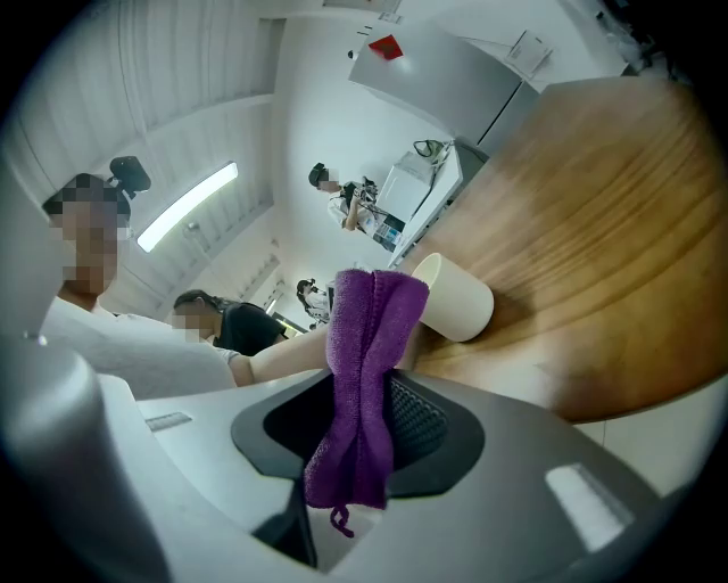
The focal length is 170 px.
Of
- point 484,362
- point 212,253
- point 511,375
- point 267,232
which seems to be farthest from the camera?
point 267,232

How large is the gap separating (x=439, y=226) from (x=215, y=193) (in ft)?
8.572

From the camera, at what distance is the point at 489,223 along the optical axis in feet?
0.886

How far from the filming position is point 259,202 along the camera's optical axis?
2.559 m

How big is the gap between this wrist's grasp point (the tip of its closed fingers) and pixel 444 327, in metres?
0.138

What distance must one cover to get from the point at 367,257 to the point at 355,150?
1568 millimetres

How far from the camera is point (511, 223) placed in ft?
0.696

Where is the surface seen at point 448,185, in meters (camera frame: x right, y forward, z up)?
(0.347, 0.591, 0.411)

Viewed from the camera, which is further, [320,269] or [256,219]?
[320,269]

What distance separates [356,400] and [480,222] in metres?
0.383

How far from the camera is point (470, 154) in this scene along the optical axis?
2.835 feet

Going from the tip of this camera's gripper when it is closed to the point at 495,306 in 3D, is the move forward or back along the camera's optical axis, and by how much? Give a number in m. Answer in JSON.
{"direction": "forward", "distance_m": 0.078}

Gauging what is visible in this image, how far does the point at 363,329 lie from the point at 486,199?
0.416 metres

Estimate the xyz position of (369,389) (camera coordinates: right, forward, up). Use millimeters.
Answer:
(4, 92, -60)

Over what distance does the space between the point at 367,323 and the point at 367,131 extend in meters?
2.025

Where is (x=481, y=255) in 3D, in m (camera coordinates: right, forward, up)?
(0.206, 0.260, 0.054)

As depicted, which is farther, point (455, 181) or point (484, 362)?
point (455, 181)

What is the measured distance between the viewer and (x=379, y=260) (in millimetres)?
2705

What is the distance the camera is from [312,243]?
3085mm

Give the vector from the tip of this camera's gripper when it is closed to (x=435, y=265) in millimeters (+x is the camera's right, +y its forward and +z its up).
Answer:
(102, 108, 81)

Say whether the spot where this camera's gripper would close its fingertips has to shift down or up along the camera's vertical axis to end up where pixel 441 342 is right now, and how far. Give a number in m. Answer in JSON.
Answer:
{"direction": "down", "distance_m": 0.034}

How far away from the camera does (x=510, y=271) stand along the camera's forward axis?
18.3 centimetres

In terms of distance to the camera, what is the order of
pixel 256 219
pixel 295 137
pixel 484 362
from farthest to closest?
pixel 256 219, pixel 295 137, pixel 484 362

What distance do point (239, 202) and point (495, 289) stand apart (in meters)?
3.106

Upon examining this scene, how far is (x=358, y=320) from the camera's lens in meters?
0.099

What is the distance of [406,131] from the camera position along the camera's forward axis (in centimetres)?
124.1

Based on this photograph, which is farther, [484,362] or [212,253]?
[212,253]
